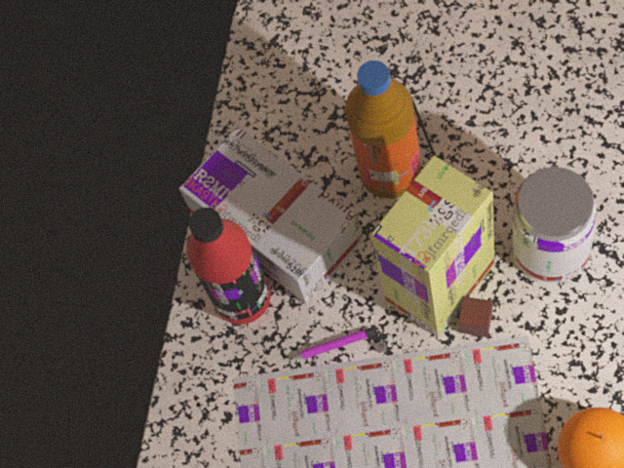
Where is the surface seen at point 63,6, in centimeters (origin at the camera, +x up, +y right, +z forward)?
(45.3, -49.3, 275.2)

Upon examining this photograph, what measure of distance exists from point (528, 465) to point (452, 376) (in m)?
0.114

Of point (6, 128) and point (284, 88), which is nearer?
point (284, 88)

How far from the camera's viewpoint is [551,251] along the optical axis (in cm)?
130.6

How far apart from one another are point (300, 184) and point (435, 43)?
0.811 feet

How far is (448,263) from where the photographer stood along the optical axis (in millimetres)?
1256

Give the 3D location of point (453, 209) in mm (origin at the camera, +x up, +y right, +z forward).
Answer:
(22, 127, 1243)

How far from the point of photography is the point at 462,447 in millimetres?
1333

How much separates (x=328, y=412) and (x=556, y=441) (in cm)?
22.2

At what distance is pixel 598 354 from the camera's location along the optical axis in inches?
53.22

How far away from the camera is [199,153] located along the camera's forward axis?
258.0 cm

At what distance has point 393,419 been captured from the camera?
4.437 ft

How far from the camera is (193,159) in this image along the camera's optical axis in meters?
2.577

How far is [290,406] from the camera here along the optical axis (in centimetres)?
137.2

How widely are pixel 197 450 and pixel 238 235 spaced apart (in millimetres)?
231

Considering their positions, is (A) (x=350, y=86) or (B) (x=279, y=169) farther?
(A) (x=350, y=86)

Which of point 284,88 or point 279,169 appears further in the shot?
point 284,88
